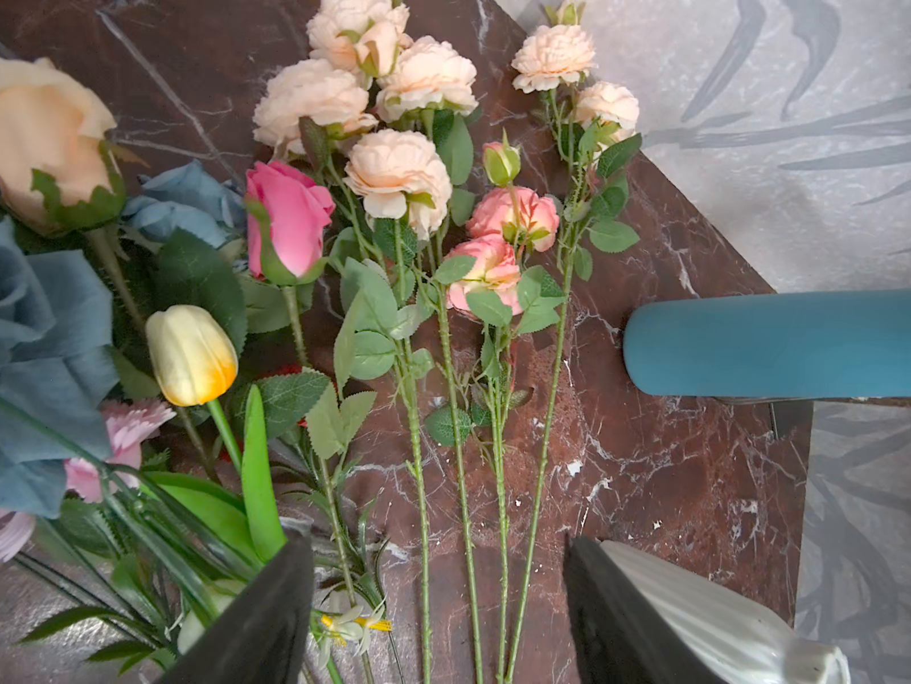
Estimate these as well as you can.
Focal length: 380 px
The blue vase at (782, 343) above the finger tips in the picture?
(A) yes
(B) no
(A)
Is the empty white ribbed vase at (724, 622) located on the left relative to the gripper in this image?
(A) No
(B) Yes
(A)
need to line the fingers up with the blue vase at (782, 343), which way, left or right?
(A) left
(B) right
(B)
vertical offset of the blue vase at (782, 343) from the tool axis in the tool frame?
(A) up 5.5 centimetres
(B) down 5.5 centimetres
(B)
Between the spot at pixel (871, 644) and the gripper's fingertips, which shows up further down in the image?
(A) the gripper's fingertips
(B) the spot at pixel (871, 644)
(B)
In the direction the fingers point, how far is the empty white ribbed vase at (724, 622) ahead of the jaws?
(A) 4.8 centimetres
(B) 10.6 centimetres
(B)
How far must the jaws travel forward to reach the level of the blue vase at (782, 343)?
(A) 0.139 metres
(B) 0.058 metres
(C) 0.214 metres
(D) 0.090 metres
(C)
